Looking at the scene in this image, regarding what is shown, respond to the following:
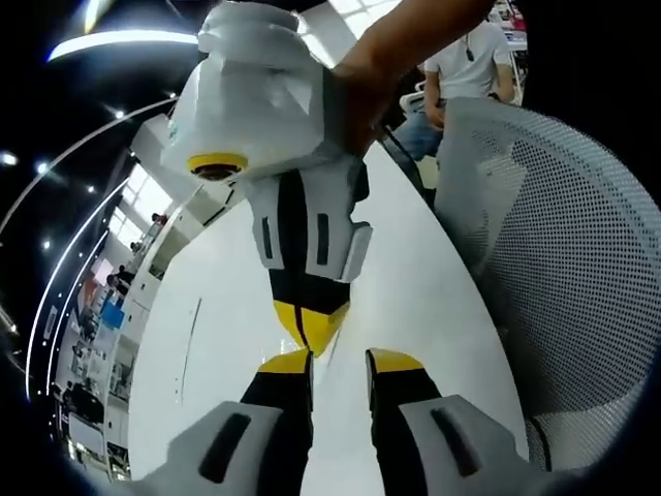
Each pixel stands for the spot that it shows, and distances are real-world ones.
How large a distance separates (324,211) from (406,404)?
0.095 metres

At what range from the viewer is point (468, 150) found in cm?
19.3

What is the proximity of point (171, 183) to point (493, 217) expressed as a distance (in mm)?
4879

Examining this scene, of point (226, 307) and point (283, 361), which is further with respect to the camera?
point (226, 307)

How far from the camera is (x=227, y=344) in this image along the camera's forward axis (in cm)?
34.9

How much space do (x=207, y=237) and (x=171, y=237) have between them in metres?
2.423

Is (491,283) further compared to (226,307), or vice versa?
(226,307)

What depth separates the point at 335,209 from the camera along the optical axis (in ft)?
0.353

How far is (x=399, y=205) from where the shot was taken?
348mm

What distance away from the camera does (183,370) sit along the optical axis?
0.369 meters

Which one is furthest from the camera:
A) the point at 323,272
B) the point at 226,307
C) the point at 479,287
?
the point at 226,307

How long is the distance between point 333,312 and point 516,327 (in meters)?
0.203

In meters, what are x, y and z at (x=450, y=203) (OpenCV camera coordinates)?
(0.149, -0.060, 0.254)

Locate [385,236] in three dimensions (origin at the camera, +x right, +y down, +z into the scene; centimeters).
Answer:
(7.4, -1.9, 32.2)

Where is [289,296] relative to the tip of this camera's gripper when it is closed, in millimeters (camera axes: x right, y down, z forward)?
(-28, -20, 14)

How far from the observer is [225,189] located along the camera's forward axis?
12.630 feet

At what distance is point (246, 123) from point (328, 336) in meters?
0.127

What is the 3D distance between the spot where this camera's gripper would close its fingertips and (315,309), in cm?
1.8

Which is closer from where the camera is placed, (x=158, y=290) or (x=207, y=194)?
(x=158, y=290)

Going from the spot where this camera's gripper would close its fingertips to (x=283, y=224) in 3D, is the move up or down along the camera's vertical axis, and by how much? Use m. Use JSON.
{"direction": "up", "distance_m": 0.066}

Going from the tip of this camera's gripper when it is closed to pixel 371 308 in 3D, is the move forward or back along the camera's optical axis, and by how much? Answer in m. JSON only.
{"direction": "forward", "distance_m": 0.137}

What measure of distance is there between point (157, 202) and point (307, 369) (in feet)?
18.304

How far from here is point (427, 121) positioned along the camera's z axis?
2.568 ft

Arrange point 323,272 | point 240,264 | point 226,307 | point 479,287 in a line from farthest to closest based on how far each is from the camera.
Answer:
point 240,264 > point 226,307 > point 479,287 > point 323,272

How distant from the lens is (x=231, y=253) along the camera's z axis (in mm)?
569

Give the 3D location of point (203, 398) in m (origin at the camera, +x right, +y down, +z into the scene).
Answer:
(-0.254, 0.287, 0.288)

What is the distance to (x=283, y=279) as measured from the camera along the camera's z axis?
13.9 centimetres
